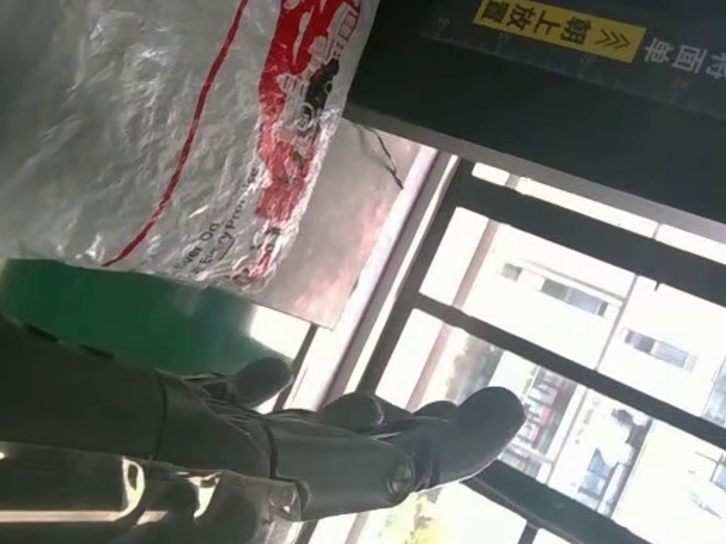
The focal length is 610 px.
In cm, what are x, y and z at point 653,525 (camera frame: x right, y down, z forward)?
(125.4, 109.3, 264.1)

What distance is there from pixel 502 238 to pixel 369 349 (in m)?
0.890

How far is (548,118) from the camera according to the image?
1.064 feet

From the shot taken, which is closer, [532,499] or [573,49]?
[573,49]

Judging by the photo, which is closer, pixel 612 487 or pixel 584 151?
pixel 584 151

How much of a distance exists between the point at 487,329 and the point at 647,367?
0.751m

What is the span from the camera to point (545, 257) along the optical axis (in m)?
3.025

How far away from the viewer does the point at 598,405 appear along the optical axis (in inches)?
111.57

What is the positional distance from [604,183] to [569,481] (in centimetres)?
279.5

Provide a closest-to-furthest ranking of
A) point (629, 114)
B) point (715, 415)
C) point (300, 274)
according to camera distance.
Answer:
point (629, 114) < point (300, 274) < point (715, 415)

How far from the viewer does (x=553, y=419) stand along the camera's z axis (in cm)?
287.0

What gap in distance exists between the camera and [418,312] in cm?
297.2

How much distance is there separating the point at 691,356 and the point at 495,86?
289.6 centimetres

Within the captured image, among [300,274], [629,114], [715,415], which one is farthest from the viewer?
[715,415]

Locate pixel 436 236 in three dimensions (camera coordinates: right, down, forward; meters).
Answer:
(0.359, -0.173, 2.959)

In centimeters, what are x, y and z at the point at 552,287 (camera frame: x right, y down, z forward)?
(92.9, 7.4, 298.8)

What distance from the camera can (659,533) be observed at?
8.608 feet

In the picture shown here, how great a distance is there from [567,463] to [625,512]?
0.994 ft

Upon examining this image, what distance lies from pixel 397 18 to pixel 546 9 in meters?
0.087

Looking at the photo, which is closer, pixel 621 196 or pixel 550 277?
pixel 621 196

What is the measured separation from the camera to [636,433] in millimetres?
2764

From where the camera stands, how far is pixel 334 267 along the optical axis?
665 millimetres

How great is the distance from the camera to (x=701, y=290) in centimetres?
284.9
